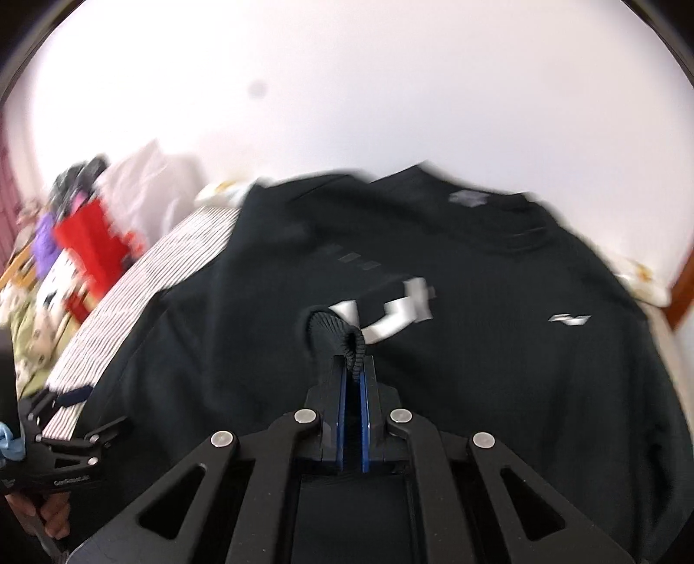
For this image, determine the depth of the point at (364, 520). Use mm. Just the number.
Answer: 131
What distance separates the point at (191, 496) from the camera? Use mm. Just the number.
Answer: 46
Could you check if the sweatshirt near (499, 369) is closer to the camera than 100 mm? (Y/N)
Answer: N.
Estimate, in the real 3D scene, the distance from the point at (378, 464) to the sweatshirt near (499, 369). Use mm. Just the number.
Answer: 205
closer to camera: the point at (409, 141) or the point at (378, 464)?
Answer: point at (378, 464)
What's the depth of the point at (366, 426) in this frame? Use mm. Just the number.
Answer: 78
